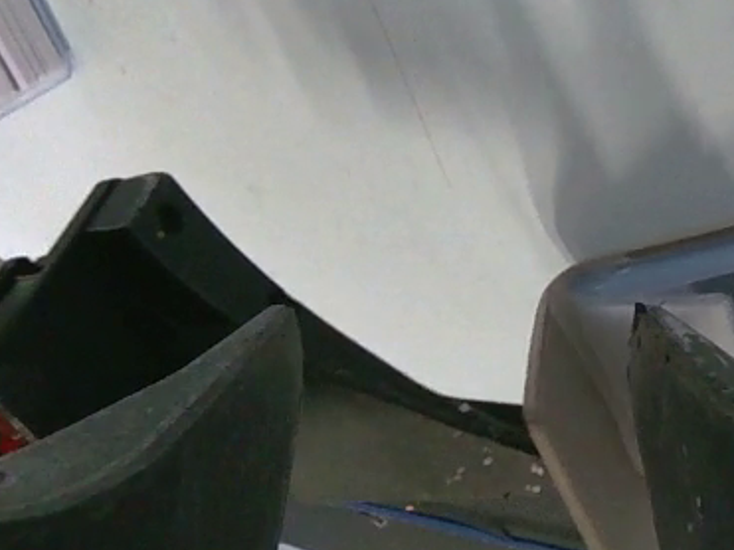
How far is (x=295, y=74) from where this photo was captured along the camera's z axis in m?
0.275

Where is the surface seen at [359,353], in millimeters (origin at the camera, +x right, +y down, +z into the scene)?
(-1, 18, 205)

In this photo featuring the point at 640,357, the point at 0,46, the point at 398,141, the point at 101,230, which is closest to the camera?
the point at 640,357

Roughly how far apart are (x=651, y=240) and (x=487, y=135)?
5.5cm

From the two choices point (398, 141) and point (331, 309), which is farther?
point (331, 309)

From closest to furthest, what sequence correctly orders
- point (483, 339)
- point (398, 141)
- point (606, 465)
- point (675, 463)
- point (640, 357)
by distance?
1. point (675, 463)
2. point (640, 357)
3. point (606, 465)
4. point (398, 141)
5. point (483, 339)

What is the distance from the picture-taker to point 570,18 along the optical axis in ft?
0.660

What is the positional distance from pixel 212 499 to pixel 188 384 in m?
0.016

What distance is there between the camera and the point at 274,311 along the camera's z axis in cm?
13.8

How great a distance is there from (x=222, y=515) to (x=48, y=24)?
0.293 metres

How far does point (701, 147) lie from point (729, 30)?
0.032 meters

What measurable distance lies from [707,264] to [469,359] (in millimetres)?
117

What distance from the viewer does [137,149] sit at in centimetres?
36.3

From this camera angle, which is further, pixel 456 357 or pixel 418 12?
pixel 456 357

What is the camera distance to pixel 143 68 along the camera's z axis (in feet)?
1.066

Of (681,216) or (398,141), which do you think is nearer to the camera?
(681,216)

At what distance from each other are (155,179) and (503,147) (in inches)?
3.86

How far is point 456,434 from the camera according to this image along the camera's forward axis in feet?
0.664

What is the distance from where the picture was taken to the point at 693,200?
0.691ft

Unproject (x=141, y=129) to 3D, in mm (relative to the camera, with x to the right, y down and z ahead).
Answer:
(-90, -59, 353)

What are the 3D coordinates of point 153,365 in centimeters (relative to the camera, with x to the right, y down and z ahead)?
(-4.7, 2.0, 19.7)

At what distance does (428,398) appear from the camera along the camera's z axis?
0.668 feet

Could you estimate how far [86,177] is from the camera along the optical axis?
1.332ft
